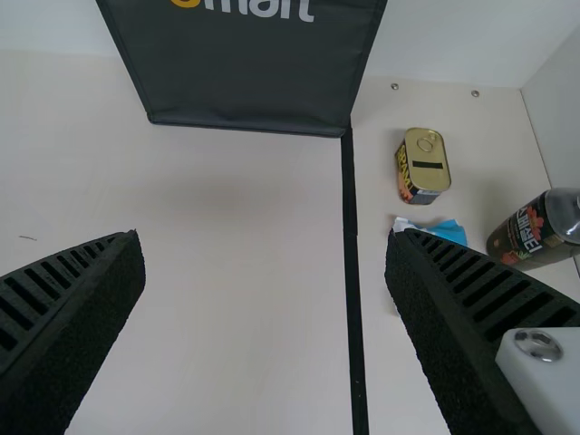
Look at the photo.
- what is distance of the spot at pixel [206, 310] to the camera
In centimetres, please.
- Roughly 41.9 centimetres from the viewpoint.
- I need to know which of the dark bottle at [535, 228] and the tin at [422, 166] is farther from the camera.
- Looks like the tin.
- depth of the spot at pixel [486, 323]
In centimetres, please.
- About 7.2 centimetres from the camera.
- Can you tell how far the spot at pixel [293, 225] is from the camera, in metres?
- Somewhere near 0.472 metres.
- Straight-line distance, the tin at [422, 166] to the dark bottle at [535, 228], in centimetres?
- Estimated: 14.9 centimetres.
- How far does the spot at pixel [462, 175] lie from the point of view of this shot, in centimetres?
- That's 52.4 centimetres.
